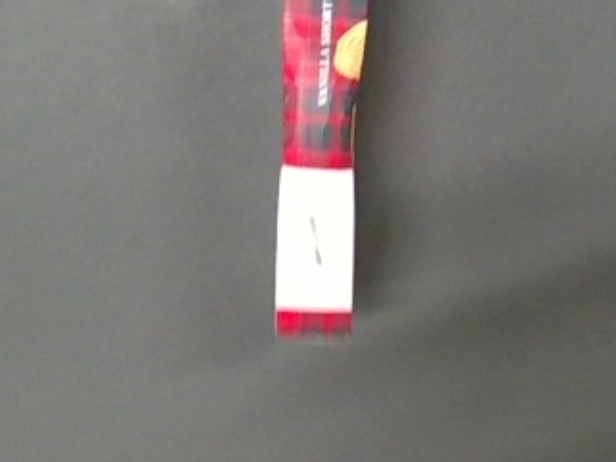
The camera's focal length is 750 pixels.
For this image, determine the depth of the spot at pixel (170,376). Answer in mm. -> 502 millimeters
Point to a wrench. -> Not in view
Where in the image can you see the red cookie box? -> (322,112)
Report the depth value at the spot at pixel (151,181). Answer in mm. -> 478 millimeters
